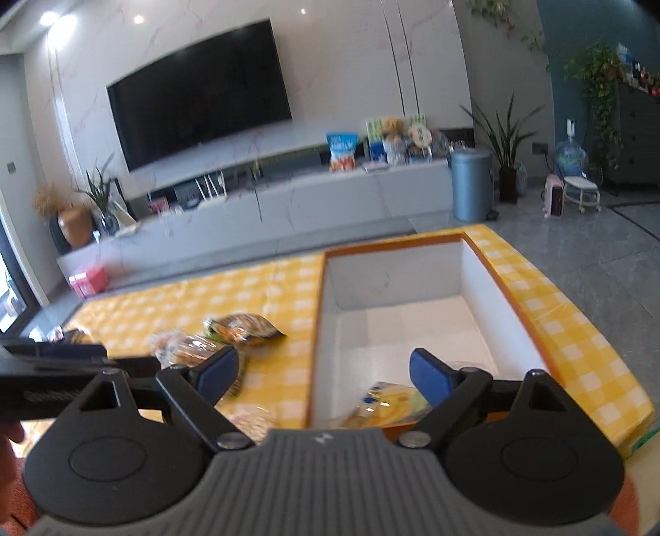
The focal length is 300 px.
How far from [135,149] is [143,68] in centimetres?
56.4

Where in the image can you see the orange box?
[320, 330]

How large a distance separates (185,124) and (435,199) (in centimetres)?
160.0

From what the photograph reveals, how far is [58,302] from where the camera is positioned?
74.63 inches

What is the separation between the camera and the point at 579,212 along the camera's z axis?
144.2 centimetres

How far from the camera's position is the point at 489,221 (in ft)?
5.078

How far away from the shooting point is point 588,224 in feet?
4.301

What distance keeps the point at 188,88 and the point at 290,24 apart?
0.731 meters

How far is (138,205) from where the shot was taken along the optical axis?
1983 millimetres

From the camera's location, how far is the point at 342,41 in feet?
4.775

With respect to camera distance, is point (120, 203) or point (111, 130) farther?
point (120, 203)

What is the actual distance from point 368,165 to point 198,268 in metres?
1.192

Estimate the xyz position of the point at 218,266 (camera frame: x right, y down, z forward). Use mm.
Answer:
(-611, -71, 1723)

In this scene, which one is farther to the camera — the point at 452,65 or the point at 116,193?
the point at 116,193

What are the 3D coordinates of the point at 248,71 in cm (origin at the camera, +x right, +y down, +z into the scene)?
(-44.1, -120.2, 146.6)

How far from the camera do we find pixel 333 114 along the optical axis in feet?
5.611

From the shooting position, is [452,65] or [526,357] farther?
[452,65]

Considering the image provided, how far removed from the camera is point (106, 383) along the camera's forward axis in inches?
2.68
